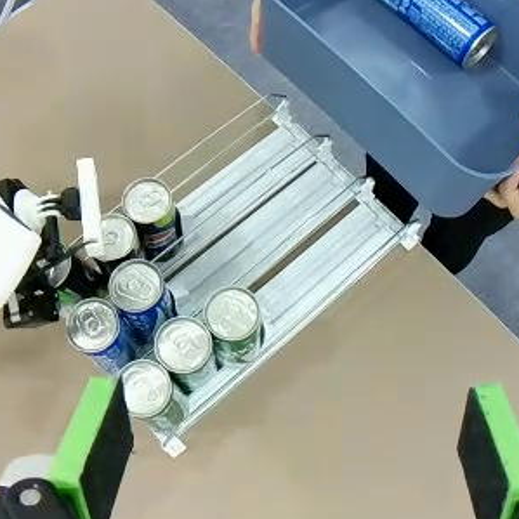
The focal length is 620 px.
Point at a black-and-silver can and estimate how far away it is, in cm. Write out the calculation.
Location: (184, 344)
Edges: (166, 368), (208, 332)
Span in the image = sqrt((208 - 166)^2 + (368 - 332)^2) = 55 px
Physical span ≈ 5.0 cm
Distance = focal length * physical span / span in the image = 620 * 5.0 / 55 = 56.4 cm
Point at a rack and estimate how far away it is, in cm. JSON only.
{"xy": [280, 223], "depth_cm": 74.2}
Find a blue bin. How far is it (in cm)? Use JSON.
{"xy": [453, 115], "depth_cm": 58.6}
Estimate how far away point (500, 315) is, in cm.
164.9
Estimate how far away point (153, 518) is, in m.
0.61
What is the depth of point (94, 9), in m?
0.89
